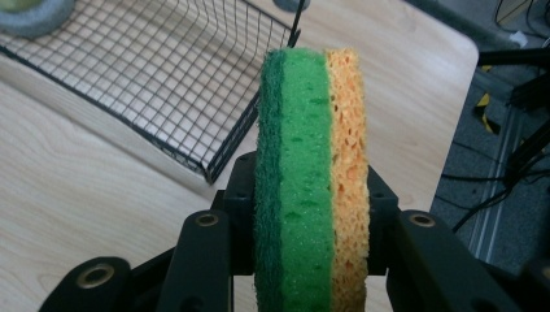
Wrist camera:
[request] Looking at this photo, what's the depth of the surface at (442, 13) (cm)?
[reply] About 116.0 cm from the camera.
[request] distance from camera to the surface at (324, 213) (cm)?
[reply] About 6.4 cm.
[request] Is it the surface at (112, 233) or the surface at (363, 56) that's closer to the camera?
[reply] That's the surface at (112, 233).
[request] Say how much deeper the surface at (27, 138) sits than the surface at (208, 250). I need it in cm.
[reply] I'd say 19.3 cm.
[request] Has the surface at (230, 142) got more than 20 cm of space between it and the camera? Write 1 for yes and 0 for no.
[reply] 1
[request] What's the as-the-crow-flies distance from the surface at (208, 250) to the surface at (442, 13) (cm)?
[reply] About 144.4 cm apart.
